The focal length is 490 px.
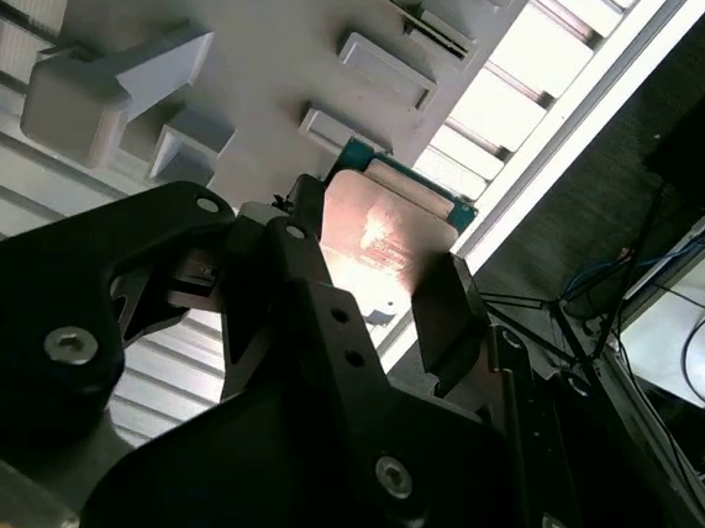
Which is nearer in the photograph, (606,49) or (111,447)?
(111,447)

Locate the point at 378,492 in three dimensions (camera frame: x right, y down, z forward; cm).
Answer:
(0.3, 2.8, 5.9)

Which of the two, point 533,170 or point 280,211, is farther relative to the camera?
point 533,170

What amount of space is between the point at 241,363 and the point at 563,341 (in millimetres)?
1357

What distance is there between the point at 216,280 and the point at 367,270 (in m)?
0.058

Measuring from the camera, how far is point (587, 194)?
1.222 m

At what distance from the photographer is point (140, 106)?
21.7cm

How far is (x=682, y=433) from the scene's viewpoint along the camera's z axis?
1.620 m

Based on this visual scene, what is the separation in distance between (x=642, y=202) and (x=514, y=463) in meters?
1.362

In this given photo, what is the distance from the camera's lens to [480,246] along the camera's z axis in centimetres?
35.4

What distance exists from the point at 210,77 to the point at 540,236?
1.159m

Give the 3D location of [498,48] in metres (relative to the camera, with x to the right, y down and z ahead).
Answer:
(0.084, -0.124, 0.283)

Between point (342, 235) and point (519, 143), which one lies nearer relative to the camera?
point (342, 235)

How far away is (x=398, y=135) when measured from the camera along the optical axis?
0.997 ft

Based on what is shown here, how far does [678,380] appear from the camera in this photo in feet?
4.524

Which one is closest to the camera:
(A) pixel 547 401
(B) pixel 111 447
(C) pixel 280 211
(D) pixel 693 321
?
(B) pixel 111 447

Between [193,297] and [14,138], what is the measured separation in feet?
0.973

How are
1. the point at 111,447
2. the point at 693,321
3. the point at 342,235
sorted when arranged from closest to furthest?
1. the point at 111,447
2. the point at 342,235
3. the point at 693,321

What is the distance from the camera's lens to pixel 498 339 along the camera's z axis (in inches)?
4.50

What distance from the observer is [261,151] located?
31.1cm

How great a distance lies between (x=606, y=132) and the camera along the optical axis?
44.70 inches

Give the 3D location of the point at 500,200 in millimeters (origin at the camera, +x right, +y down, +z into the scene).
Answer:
(101, -43, 336)

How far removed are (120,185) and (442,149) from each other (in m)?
0.219
